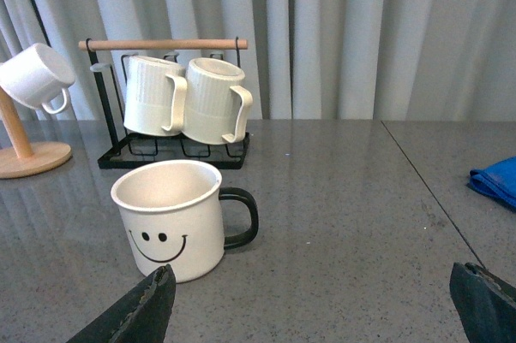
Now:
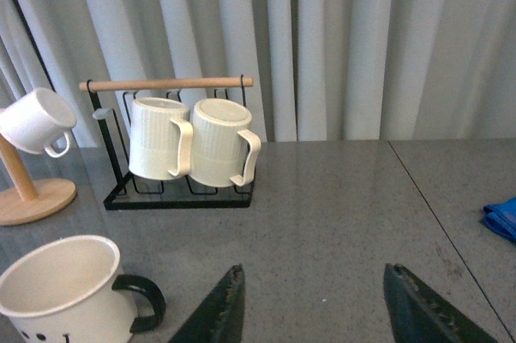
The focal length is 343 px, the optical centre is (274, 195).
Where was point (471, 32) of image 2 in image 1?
[464, 14]
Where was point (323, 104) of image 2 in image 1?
[318, 82]
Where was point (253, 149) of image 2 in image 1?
[244, 103]
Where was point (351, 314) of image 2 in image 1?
[334, 254]
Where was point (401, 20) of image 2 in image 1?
[395, 0]
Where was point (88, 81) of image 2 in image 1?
[87, 40]
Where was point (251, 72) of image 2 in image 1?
[248, 47]
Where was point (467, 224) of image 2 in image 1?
[453, 187]
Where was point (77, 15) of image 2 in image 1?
out of view
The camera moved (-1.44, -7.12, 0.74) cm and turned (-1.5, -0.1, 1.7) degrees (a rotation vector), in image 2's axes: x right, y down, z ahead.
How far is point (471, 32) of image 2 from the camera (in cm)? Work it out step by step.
In image 1: (464, 14)
Lens distortion: small
Without the rotation = (464, 14) rotated by (1.5, 0.1, -1.7) degrees = (462, -4)
Disparity in y = -4 - 32 = -36 px
Pixels from centre = -4 - 195 = -199 px
Depth = (focal length × move down - pixels from centre × move ahead) / disparity = (343 × (-7.12) - (-199) × 0.74) / (-36) = (-2442.16 - (-147.26)) / (-36) = -2294.9 / (-36) = 63.7 cm
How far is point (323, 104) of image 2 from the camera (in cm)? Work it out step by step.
In image 1: (318, 82)
Lens distortion: small
Without the rotation = (318, 82) rotated by (1.5, 0.1, -1.7) degrees = (315, 71)
Disparity in y = 71 - 104 = -33 px
Pixels from centre = 71 - 195 = -124 px
Depth = (focal length × move down - pixels from centre × move ahead) / disparity = (343 × (-7.12) - (-124) × 0.74) / (-33) = (-2442.16 - (-91.76)) / (-33) = -2350.4 / (-33) = 71.2 cm
